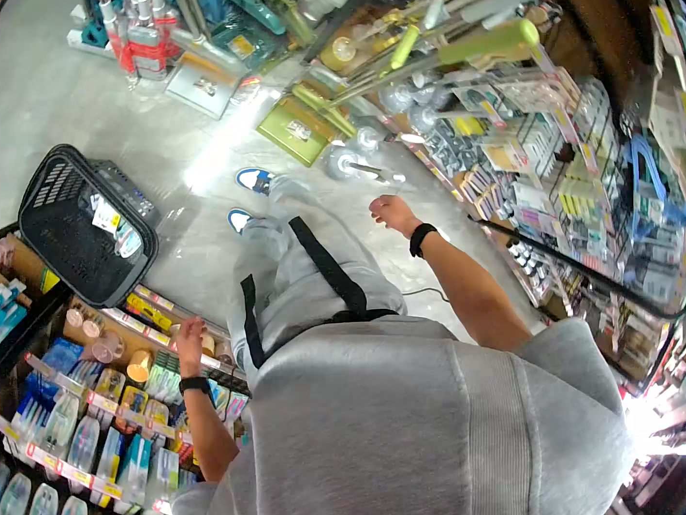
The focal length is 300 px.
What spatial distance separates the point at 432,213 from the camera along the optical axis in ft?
5.09

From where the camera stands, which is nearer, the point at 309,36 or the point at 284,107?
the point at 309,36

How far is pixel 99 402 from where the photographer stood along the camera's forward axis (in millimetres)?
564

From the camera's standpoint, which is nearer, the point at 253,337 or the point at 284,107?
the point at 253,337

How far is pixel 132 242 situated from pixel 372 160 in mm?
1103

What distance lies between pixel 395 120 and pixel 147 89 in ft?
3.45

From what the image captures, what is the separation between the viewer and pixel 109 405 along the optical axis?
58.2cm

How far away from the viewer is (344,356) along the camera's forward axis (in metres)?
0.28

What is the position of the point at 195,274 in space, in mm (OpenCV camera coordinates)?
(-664, 81, 1233)

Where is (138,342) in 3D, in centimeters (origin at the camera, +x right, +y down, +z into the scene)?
(-74.4, 32.7, 88.2)

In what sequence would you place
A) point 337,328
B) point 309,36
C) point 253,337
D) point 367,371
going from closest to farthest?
point 367,371, point 337,328, point 253,337, point 309,36

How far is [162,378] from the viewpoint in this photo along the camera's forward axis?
2.902ft

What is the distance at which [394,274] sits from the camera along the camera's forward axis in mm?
1509

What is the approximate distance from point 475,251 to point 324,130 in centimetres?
125.1

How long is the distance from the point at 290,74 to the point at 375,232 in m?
0.84

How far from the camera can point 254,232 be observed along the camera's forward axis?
1155 mm

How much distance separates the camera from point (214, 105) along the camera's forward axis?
99.7 centimetres

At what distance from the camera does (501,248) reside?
5.732 feet

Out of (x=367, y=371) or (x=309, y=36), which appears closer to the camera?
(x=367, y=371)

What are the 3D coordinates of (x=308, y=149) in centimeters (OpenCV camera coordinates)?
(-14.0, -46.1, 121.1)

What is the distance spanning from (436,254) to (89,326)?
1.12m

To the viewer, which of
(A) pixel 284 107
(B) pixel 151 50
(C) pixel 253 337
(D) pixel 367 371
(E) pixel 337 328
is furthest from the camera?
(A) pixel 284 107

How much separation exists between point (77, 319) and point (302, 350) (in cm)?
99.7
